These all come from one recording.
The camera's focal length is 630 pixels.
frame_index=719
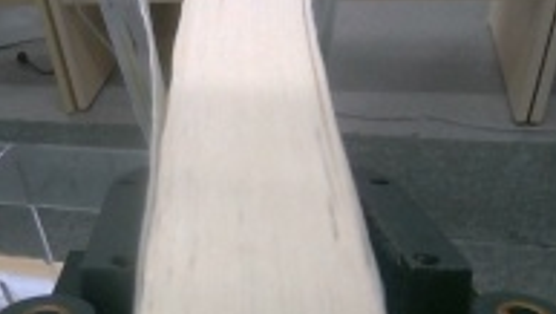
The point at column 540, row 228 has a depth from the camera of 1.36m.
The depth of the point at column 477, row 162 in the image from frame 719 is 1.53m.
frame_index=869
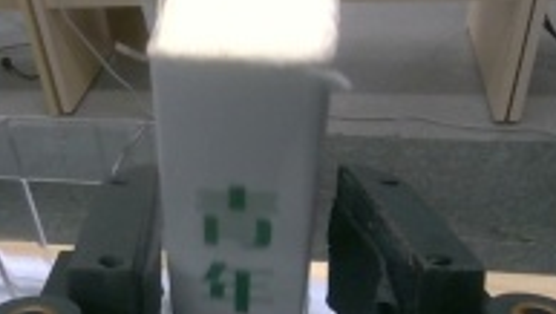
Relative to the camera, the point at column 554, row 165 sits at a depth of 1.53m.
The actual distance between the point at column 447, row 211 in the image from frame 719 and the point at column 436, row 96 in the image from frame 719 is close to 0.46m.
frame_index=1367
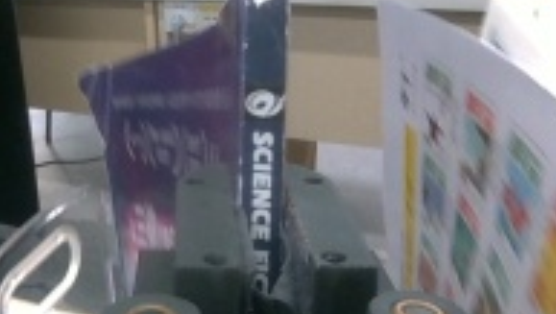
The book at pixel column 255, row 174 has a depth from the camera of 0.09m.
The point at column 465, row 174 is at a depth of 0.22m.
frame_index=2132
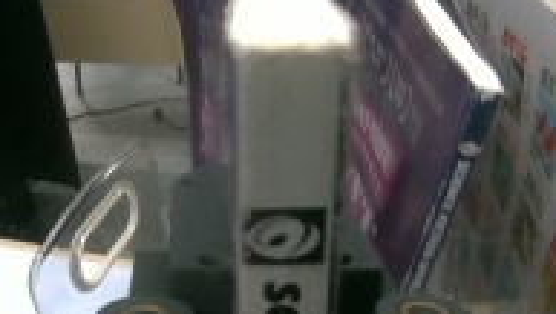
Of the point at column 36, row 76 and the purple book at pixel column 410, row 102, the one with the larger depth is the point at column 36, row 76.
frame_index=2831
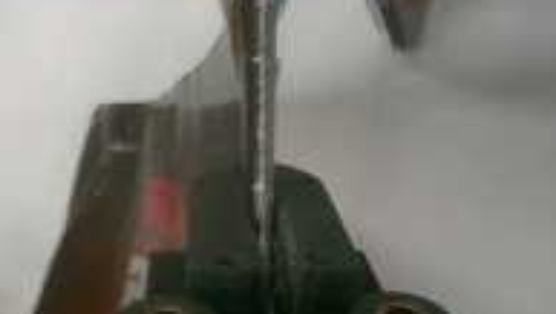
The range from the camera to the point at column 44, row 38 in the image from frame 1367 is 1.73m.
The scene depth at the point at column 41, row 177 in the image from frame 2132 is 1.62m.
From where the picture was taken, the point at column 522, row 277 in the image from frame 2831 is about 0.20m away.
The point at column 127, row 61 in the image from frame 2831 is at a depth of 0.33m.
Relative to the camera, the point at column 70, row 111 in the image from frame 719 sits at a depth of 1.76m.
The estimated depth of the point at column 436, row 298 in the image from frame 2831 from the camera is 0.21m.
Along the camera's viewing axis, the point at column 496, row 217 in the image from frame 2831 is 0.21m out.
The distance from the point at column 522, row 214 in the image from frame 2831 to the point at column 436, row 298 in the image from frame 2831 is 0.04m.
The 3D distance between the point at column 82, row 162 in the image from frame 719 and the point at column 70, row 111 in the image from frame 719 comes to 1.55m.
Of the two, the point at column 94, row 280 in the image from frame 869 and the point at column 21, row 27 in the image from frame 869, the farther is the point at column 21, row 27 in the image from frame 869.
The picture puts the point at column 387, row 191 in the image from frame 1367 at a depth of 0.30m.
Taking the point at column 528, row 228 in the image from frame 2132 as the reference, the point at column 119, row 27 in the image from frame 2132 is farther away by 1.54m.
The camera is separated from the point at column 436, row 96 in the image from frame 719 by 1.76m.
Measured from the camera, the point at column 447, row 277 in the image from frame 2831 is 0.21m away.
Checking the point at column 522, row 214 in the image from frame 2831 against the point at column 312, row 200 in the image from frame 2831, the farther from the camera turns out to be the point at column 522, row 214 in the image from frame 2831.
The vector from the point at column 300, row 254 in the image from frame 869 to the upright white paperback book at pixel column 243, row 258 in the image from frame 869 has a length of 0.01m.
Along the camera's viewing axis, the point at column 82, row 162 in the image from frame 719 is 0.30m out.
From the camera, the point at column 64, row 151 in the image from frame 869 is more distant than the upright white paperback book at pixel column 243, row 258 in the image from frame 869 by 0.25m.
